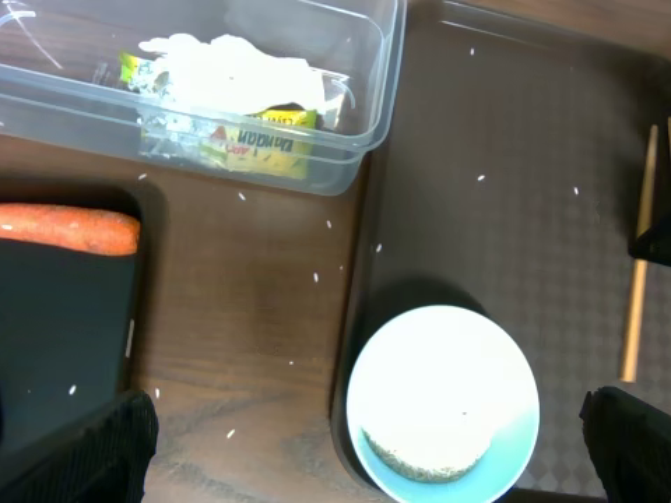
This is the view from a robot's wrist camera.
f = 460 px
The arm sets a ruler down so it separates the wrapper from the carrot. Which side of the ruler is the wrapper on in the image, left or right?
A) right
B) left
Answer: A) right
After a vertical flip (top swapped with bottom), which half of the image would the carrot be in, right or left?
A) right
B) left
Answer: B) left
